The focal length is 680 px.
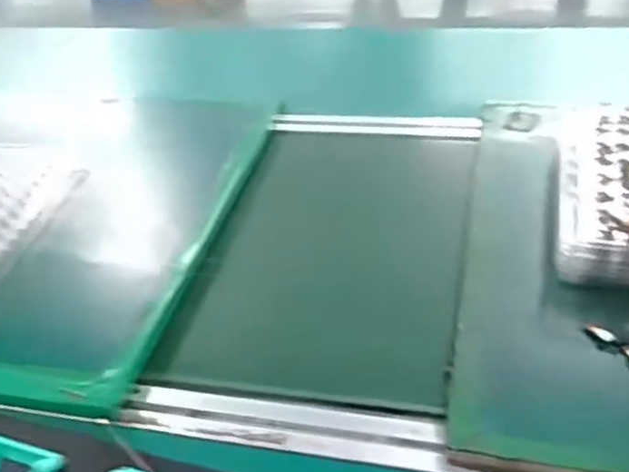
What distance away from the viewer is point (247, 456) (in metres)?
0.457

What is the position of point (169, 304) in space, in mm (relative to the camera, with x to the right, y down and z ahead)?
(-123, 59, 567)

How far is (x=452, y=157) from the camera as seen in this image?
0.742 m

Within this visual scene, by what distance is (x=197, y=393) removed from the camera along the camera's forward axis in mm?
513

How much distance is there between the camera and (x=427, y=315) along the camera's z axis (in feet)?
2.197

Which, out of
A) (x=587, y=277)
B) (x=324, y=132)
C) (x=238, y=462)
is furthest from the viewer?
(x=324, y=132)

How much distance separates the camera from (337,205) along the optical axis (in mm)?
713

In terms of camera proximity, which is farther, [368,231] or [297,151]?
[297,151]

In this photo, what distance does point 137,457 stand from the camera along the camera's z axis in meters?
0.443

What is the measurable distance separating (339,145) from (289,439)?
419 millimetres

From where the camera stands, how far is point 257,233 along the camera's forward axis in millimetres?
708

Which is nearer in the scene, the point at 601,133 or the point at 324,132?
the point at 601,133

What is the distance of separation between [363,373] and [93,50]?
4.864ft

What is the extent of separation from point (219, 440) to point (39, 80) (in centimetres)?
167.4

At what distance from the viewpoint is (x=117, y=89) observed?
6.141 feet

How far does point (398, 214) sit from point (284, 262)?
0.125 m

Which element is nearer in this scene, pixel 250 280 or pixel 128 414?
pixel 128 414

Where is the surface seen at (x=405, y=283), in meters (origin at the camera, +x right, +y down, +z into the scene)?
(0.089, 0.049, 0.682)

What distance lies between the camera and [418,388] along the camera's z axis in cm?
66.0

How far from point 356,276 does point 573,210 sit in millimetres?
223

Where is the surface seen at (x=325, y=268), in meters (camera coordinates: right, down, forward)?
(0.010, 0.035, 0.701)

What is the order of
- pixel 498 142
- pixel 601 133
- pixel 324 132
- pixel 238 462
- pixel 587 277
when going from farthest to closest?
pixel 324 132 > pixel 498 142 > pixel 601 133 > pixel 587 277 > pixel 238 462

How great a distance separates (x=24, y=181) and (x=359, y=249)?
0.368m
